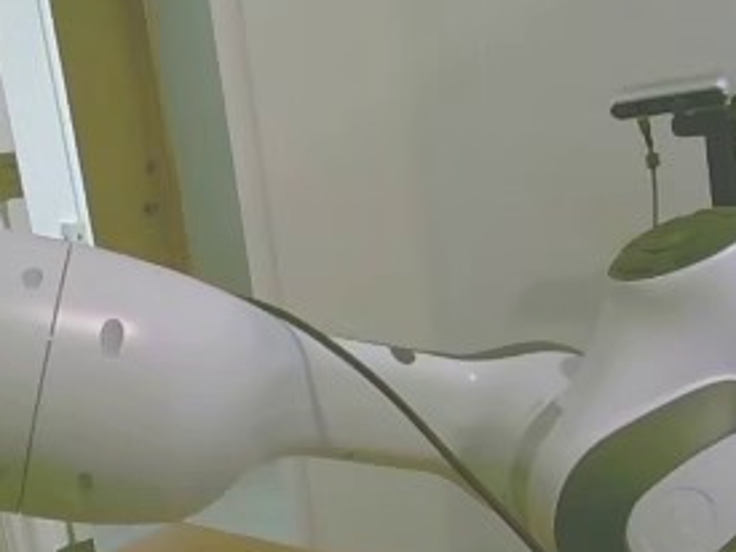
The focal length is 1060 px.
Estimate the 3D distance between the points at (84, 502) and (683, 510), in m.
0.239
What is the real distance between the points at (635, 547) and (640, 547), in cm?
0.2
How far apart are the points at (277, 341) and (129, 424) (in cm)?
10.5
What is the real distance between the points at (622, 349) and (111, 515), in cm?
22.2
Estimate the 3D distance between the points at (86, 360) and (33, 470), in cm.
4.4
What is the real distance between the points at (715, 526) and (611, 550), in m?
0.045
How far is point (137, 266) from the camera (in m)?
0.393
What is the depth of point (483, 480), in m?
0.521
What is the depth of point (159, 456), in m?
0.380
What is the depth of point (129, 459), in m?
0.376
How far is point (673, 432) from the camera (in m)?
0.430
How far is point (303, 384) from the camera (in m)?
0.496
